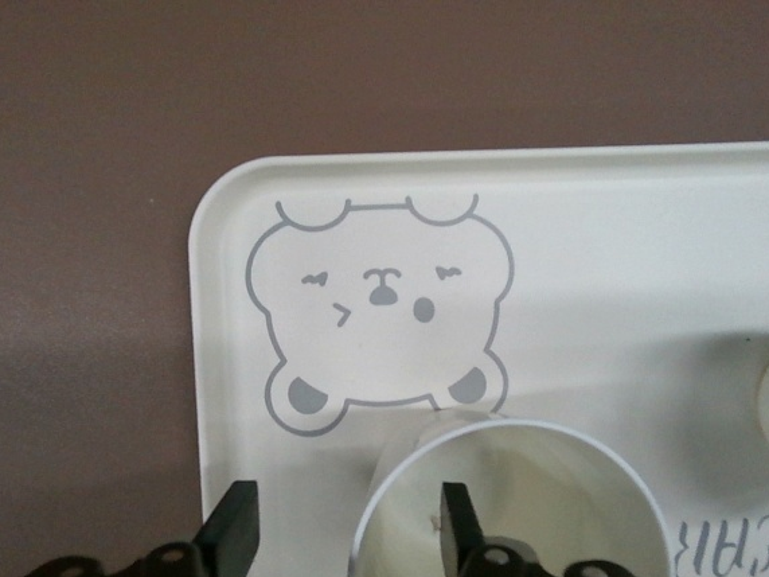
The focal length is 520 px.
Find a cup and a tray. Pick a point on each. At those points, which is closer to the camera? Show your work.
Cup: at (551, 490), depth ≈ 18.0 cm
Tray: at (605, 292), depth ≈ 20.7 cm
Comparison: 18.0 < 20.7
Answer: cup
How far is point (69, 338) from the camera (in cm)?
19.8
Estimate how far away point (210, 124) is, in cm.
20.2
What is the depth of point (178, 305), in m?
0.201
